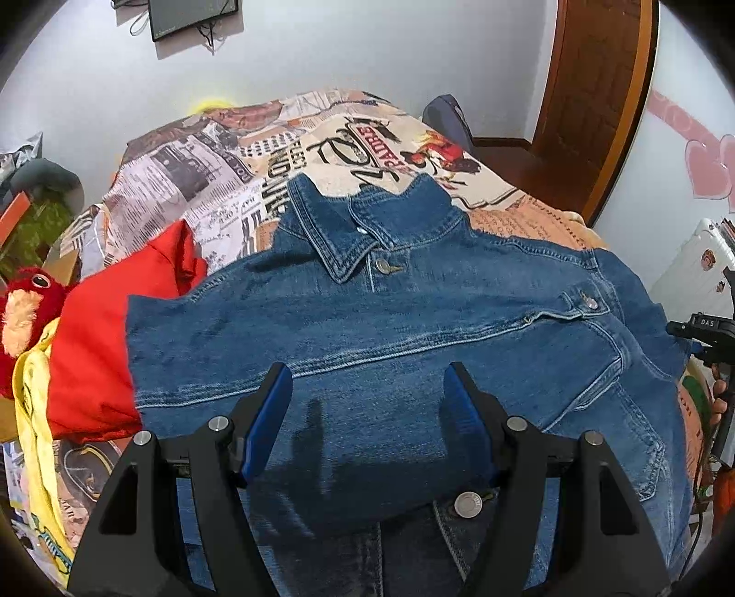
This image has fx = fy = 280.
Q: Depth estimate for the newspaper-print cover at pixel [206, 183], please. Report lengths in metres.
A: About 0.429 metres from the camera.
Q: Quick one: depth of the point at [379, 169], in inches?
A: 14.5 inches or so.
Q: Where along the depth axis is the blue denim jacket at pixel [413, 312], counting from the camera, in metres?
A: I'd estimate 0.218 metres.
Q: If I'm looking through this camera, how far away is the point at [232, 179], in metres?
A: The camera is 0.460 metres from the point at [232, 179].
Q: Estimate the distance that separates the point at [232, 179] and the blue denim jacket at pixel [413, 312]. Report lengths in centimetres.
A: Best guess: 44.8 centimetres.
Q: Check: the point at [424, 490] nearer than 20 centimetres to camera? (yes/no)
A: yes
